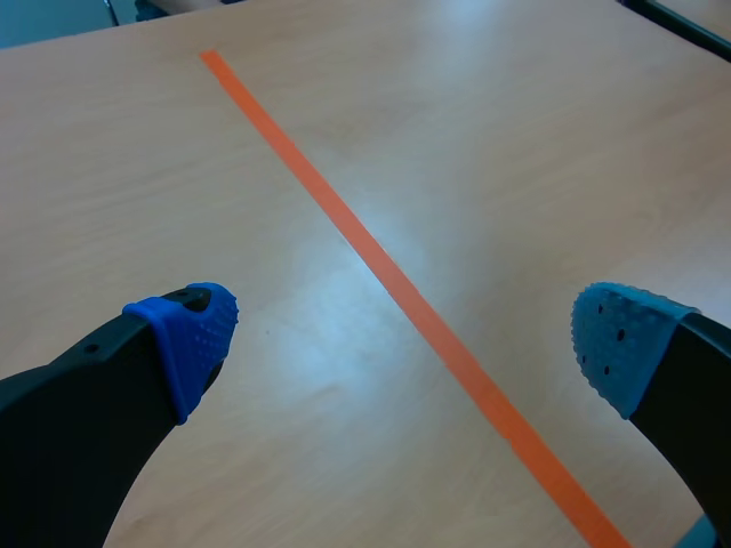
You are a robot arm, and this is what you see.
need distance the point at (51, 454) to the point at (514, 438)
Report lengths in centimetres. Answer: ~26.1 cm
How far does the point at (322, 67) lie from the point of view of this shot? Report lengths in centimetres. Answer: ~47.5 cm
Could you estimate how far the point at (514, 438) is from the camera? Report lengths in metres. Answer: ~0.276 m
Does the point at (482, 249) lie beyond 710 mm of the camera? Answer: No
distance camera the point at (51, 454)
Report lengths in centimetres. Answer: ~6.5 cm
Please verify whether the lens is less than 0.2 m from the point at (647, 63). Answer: No
